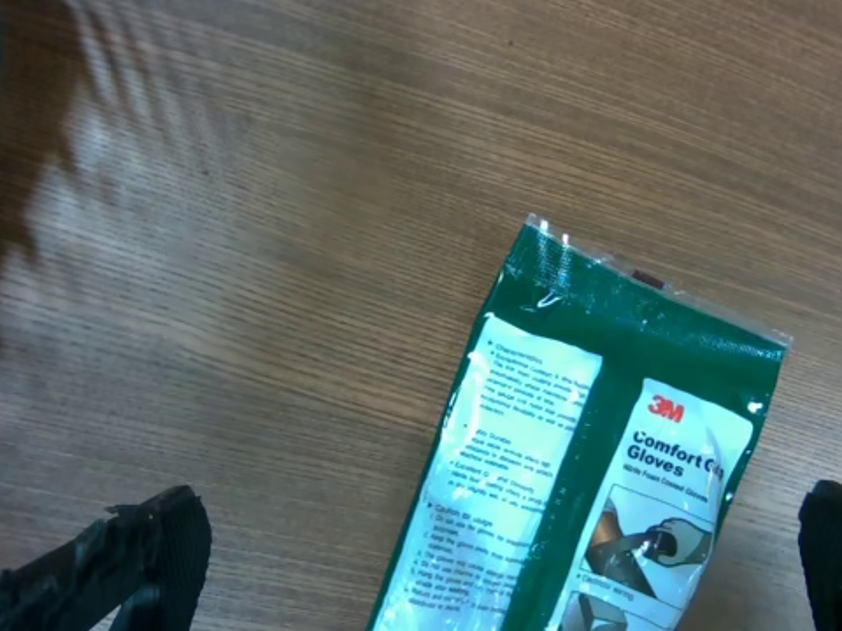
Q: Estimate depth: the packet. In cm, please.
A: 23.6
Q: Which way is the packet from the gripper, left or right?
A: right
